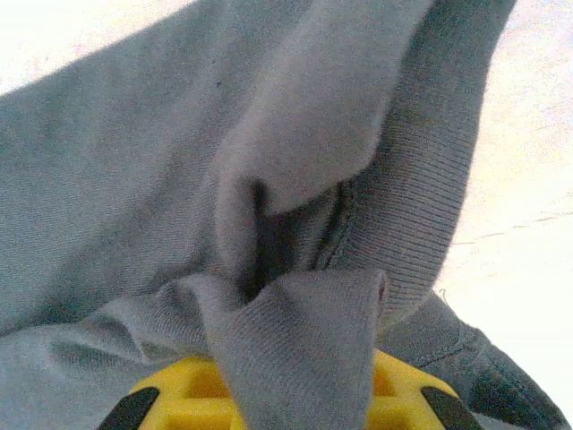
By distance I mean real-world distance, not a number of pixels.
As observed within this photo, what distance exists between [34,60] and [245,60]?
0.230 feet

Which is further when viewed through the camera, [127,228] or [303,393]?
[127,228]

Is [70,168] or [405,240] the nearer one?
[405,240]

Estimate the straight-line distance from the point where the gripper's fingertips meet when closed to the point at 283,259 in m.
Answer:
0.031

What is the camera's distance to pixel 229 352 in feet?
0.225

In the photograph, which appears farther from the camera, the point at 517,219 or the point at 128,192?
the point at 517,219

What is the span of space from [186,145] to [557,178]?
16.3cm

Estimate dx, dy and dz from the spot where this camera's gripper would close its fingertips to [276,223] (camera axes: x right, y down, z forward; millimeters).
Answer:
(-4, -33, 24)

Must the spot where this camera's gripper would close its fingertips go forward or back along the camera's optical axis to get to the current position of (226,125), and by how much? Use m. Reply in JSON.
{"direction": "forward", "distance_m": 0.031}

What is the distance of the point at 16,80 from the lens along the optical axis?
0.117 m

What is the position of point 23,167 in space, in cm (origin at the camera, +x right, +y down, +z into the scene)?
(-9.3, -1.8, 12.5)

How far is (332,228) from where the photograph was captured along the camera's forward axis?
10.8 centimetres

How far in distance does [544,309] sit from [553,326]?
0.043 ft

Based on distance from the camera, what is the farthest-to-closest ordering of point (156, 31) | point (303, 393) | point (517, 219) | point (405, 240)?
point (517, 219) > point (156, 31) > point (405, 240) > point (303, 393)

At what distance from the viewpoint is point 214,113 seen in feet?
0.406

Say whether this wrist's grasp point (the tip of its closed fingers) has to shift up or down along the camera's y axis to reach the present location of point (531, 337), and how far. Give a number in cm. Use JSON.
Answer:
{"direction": "down", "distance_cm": 2.8}

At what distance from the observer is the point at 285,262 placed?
11.5cm

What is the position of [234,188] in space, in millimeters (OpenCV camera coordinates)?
(-15, -8, 107)

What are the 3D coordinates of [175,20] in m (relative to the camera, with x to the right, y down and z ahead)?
(-0.036, -0.067, 0.119)

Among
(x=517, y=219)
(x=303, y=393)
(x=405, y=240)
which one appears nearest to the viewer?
(x=303, y=393)

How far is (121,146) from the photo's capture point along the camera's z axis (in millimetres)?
126

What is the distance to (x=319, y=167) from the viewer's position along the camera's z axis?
10.3 cm

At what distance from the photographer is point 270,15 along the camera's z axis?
120 millimetres

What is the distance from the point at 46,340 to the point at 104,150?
2.80 inches

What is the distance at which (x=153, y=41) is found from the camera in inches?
4.70

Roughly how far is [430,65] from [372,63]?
24 millimetres

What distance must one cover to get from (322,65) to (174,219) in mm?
73
